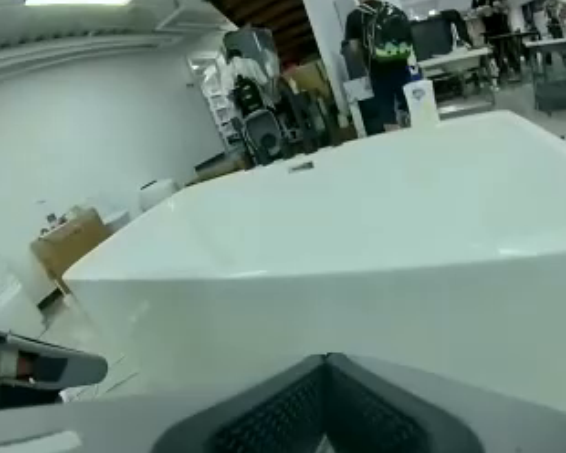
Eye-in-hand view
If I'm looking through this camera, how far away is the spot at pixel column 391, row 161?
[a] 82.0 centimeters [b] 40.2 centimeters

a

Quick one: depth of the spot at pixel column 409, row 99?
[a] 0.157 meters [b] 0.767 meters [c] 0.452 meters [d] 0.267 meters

b

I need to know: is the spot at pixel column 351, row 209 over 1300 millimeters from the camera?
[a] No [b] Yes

a

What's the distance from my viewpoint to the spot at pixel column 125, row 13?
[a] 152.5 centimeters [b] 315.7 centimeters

b

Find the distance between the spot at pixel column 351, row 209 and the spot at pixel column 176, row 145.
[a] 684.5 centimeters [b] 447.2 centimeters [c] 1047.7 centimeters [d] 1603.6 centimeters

b

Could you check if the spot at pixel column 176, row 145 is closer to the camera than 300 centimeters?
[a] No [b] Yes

a

